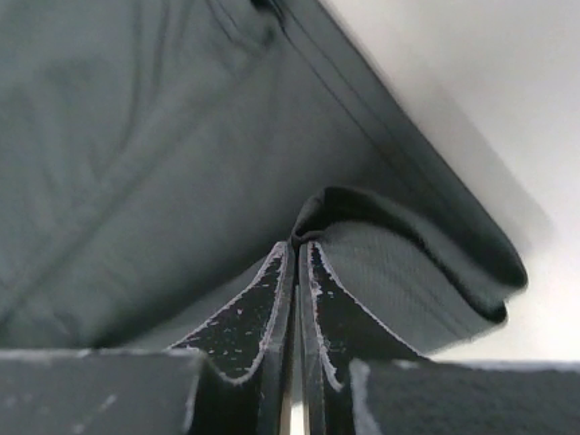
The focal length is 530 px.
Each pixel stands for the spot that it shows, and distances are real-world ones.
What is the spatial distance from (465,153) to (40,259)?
25.0 centimetres

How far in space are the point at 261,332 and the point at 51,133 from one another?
0.735 feet

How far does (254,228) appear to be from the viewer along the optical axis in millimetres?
226

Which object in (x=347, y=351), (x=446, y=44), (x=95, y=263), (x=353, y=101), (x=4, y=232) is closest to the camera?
(x=347, y=351)

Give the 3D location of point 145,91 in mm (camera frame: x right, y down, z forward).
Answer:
(-63, -55, 227)

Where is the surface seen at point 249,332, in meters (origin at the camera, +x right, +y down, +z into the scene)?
(-0.006, 0.018, 0.085)

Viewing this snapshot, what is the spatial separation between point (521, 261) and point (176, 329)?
17.3 centimetres

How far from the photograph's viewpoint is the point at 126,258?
0.901 feet

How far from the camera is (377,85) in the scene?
0.176 metres

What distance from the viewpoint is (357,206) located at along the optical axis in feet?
0.609

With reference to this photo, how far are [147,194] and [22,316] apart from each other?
0.518ft

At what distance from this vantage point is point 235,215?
22.8cm

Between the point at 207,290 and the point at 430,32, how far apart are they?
155 millimetres

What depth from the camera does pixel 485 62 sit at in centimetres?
15.8

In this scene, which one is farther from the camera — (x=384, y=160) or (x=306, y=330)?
(x=384, y=160)

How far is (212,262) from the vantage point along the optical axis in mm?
245

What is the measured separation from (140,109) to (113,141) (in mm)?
26

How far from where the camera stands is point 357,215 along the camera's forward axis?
186 mm

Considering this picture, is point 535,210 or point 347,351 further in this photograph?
point 535,210

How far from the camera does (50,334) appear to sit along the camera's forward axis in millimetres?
336

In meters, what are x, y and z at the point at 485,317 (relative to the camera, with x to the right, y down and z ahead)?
(0.068, 0.035, 0.183)

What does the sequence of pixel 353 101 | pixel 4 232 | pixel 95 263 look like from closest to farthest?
1. pixel 353 101
2. pixel 95 263
3. pixel 4 232
